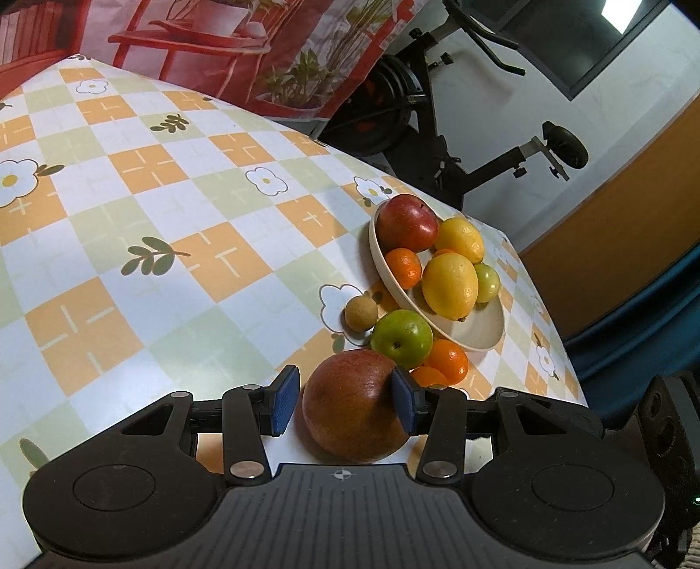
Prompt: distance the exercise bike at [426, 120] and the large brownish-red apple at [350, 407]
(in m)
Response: 1.276 metres

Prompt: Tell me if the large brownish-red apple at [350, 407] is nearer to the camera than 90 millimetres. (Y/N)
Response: N

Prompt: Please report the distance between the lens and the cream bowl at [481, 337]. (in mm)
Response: 326 millimetres

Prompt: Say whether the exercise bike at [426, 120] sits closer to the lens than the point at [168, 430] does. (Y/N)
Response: N

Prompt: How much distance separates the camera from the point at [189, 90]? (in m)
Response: 0.316 metres

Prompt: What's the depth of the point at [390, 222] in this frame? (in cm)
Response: 28.8 centimetres

